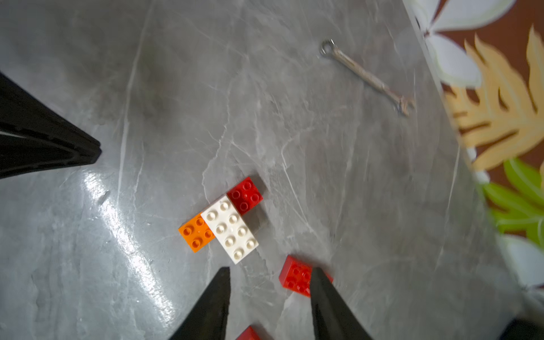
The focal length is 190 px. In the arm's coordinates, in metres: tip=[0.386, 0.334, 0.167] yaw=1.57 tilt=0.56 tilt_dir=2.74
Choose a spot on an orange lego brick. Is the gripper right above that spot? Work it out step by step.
Orange lego brick: pixel (195, 231)
Going straight down, the gripper lands at: (245, 224)
Error right in the image ~ -0.054 m
Error up in the image ~ -0.009 m
Image right, in the arm's axes = (cos(yaw), sin(yaw)) = (cos(1.57), sin(1.57)) = (0.001, 1.000)
Image up, in the arm's axes = (-sin(yaw), cos(yaw)) = (-1.000, 0.001)
Move = error right * image right + error up * image up = -0.054 * (0.001, 1.000) + (-0.009) * (-1.000, 0.001) = (0.009, -0.054) m
Target = tip + move = (0.386, 0.334) + (0.009, -0.054) = (0.395, 0.280) m
Distance to move = sqrt(0.009**2 + (-0.054)**2) = 0.055 m
Lined up (within 0.02 m)? 0.055 >= 0.02, so no
